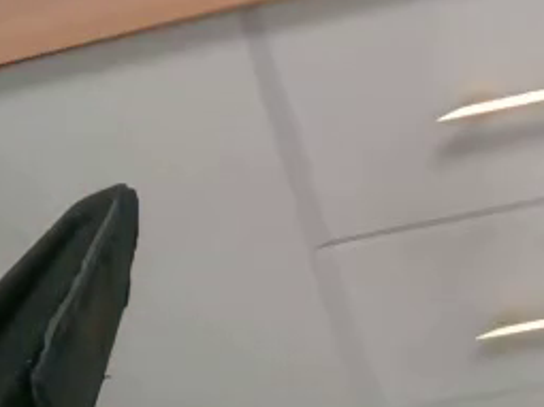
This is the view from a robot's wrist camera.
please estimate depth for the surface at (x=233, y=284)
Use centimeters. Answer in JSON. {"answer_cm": 64.4}
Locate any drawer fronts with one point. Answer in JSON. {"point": [530, 56]}
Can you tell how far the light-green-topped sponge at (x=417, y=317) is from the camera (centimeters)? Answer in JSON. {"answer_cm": null}
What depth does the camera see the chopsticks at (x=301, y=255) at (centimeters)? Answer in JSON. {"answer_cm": null}
